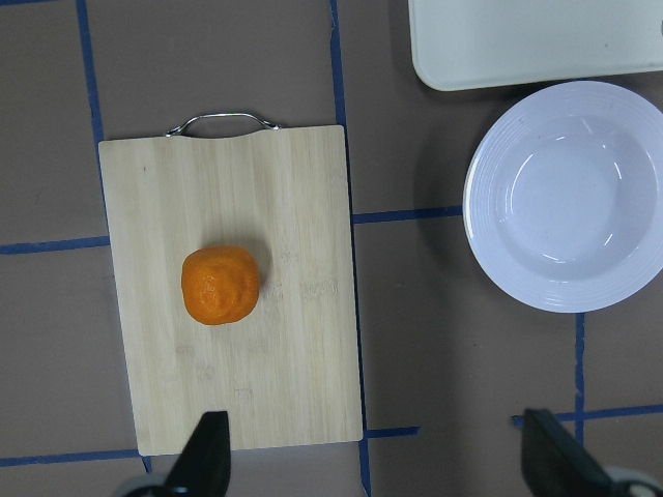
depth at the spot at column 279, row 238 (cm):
49
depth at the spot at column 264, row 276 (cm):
49
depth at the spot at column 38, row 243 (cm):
50
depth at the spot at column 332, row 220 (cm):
49
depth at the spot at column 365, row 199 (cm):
49
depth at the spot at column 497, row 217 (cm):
47
